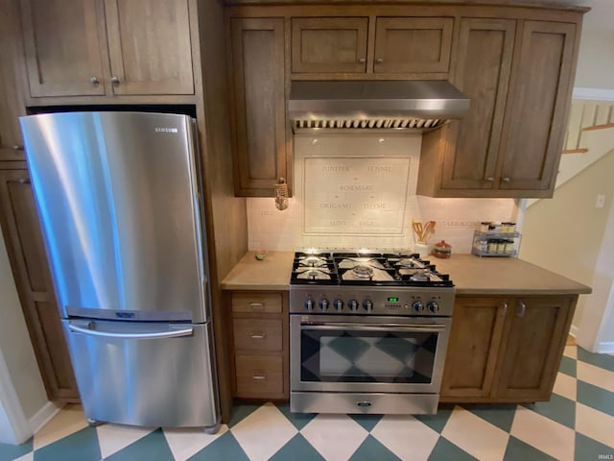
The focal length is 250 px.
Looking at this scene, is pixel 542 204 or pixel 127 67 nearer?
pixel 127 67

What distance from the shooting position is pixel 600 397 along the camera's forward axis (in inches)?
68.4

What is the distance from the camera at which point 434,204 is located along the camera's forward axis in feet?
6.29

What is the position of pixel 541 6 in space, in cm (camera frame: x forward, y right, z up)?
(140, 133, 127)

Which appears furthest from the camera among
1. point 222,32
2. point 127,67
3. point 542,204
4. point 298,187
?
point 542,204

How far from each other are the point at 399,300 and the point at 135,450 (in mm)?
1723

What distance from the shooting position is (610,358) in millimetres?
2102

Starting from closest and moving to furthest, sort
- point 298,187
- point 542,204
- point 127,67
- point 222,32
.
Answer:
point 127,67, point 222,32, point 298,187, point 542,204

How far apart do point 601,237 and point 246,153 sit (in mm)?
2966

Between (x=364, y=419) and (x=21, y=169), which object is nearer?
(x=21, y=169)

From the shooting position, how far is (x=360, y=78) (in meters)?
1.46

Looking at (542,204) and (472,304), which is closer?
(472,304)

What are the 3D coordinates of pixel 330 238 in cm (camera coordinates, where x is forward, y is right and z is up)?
(199, 19, -7)

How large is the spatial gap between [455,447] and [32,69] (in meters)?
2.98

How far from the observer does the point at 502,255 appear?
188cm

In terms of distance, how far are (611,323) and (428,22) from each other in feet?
9.37

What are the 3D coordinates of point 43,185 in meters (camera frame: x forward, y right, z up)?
(1.17, -1.25, 0.21)

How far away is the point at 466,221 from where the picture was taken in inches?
76.2

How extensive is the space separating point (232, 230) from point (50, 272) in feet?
3.25

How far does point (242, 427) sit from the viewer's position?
1534 mm

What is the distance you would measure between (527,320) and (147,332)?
2.15 metres

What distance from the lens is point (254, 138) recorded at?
1578mm

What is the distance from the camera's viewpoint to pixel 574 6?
1.40 meters
